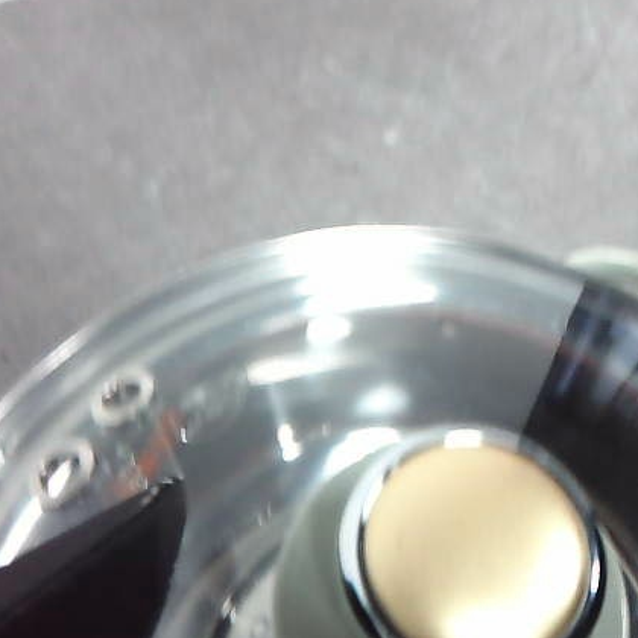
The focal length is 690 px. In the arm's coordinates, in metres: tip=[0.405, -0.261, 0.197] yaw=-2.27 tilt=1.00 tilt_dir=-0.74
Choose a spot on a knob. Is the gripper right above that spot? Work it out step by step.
Knob: at (476, 561)
Where the gripper would land: (416, 495)
Offset right in the image ≈ 0.010 m
Offset up in the image ≈ -0.015 m
Image right, in the arm's axes = (cos(yaw), sin(yaw)) = (cos(-2.27), sin(-2.27)) = (-0.644, -0.765)
Image up, in the arm's axes = (-sin(yaw), cos(yaw)) = (0.765, -0.644)
Move = offset right · image right + offset up · image up = 0.010 · (-0.644, -0.765) + (-0.015) · (0.765, -0.644) = (-0.018, 0.002) m
Target = tip + move = (0.405, -0.261) + (-0.018, 0.002) = (0.387, -0.259) m
Distance to move = √((-0.018)² + 0.002²) = 0.018 m
Lined up (within 0.02 m)? 0.018 < 0.02, so yes
